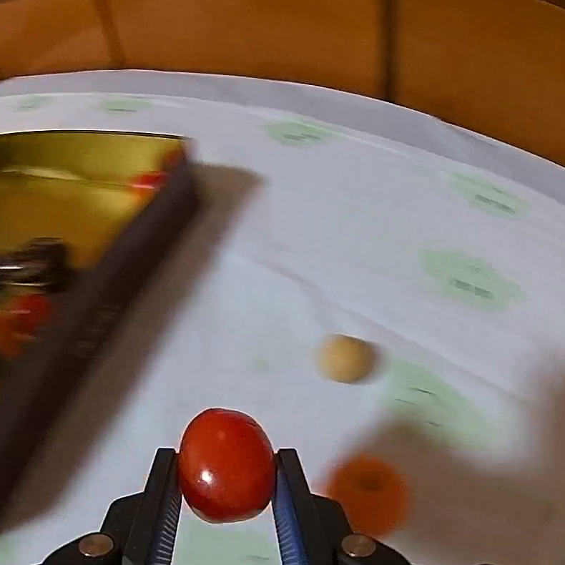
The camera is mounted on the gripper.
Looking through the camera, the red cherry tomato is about 10.6 cm away.
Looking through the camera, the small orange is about 15.7 cm away.
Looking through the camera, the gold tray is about 23.7 cm away.
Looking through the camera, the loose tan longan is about 20.7 cm away.
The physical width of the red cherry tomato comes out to 2.6 cm.
